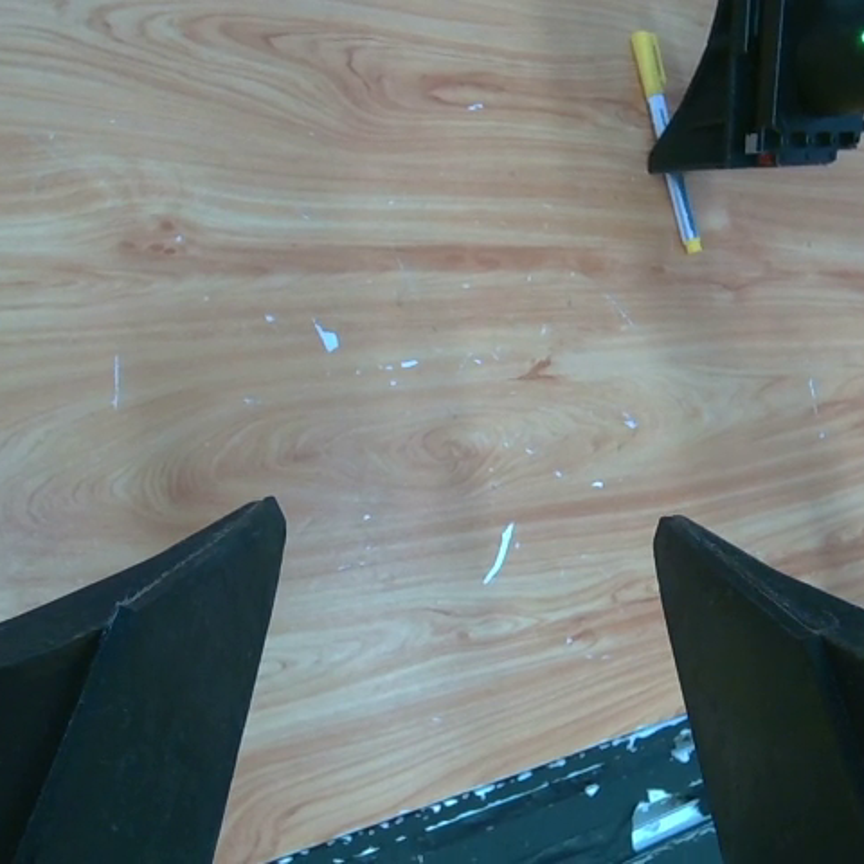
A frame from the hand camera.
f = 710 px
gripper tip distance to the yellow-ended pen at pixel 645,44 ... 15.8 in
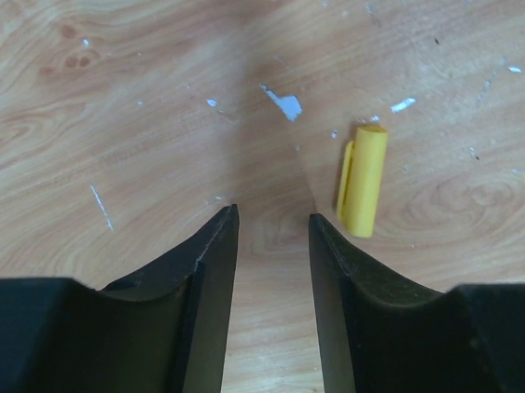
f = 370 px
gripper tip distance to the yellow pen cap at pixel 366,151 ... 1.8 in
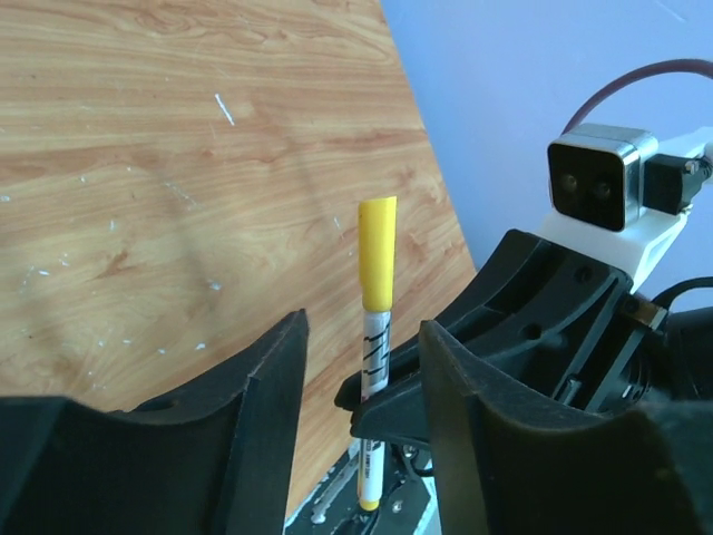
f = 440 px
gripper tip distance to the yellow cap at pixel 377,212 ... 1.5 in
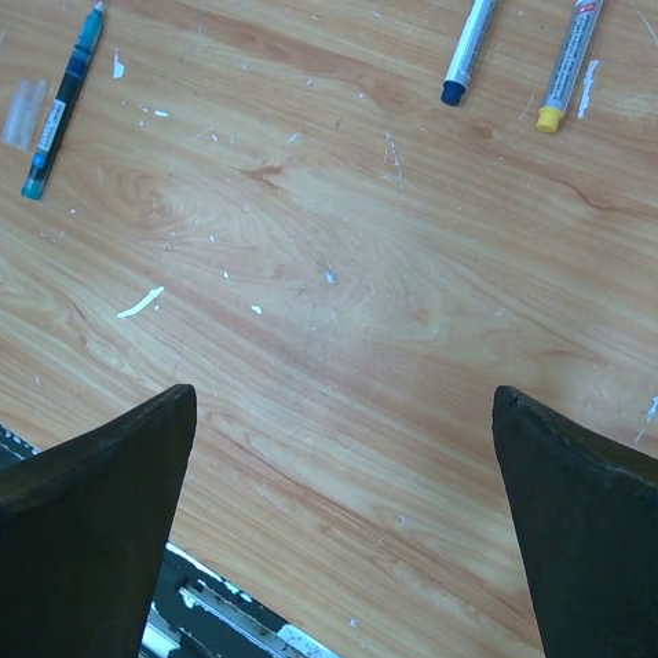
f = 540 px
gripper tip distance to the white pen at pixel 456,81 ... 6.7 in
